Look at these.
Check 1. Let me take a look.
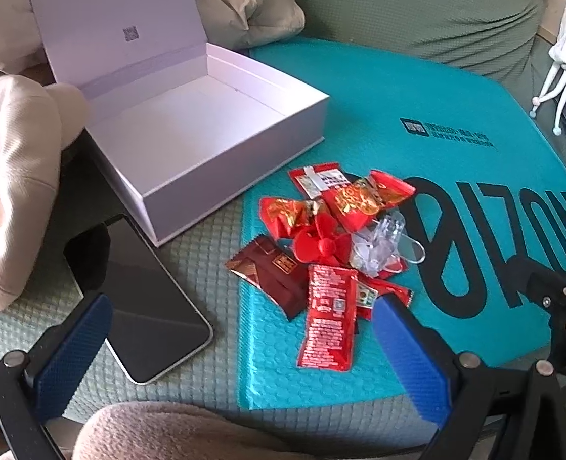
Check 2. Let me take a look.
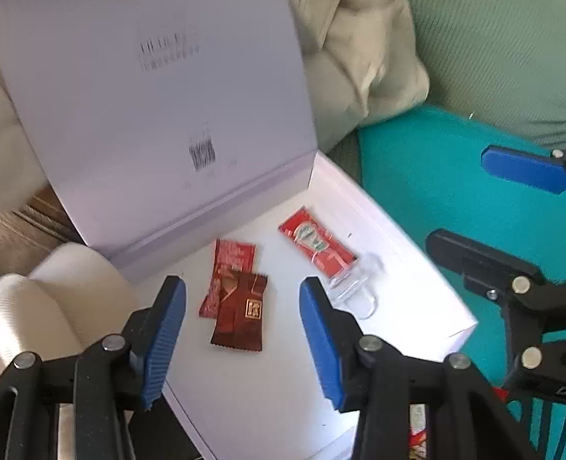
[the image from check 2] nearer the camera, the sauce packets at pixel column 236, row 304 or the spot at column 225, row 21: the spot at column 225, row 21
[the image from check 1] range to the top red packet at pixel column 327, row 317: 21.1 centimetres
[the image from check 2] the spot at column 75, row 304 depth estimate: 16.3 centimetres
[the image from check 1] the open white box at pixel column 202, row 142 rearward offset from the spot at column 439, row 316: 9.1 centimetres
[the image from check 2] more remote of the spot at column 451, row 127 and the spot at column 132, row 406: the spot at column 451, row 127
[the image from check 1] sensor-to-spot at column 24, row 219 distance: 16.9 centimetres
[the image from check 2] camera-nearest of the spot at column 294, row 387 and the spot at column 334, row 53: the spot at column 294, row 387
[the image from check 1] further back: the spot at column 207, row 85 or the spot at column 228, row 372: the spot at column 207, row 85
